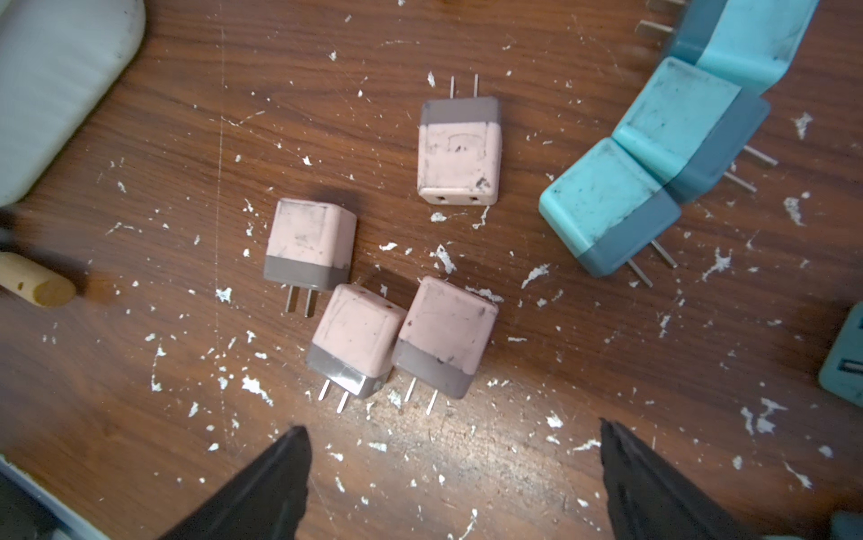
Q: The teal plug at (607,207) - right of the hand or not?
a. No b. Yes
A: b
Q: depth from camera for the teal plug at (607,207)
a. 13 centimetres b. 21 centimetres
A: a
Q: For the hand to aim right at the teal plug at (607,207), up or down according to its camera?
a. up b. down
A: a
